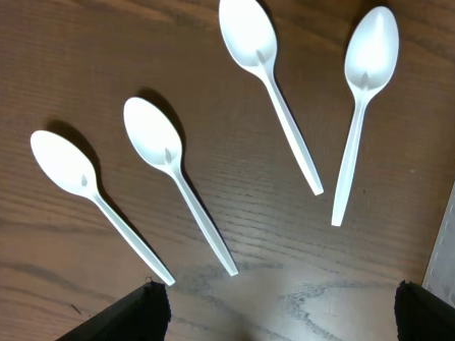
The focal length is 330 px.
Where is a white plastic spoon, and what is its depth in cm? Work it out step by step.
Location: (65, 164)
Endpoints: (33, 133), (158, 257)
Apparent size = sqrt((158 - 33)**2 + (257 - 133)**2) = 176 px
Physical size ~ 14.3 cm
Distance = focal length * physical size / apparent size = 330 * 14.3 / 176 = 26.8 cm
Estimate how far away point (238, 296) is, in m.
0.30
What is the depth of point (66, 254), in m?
0.30
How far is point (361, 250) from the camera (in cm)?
28.1
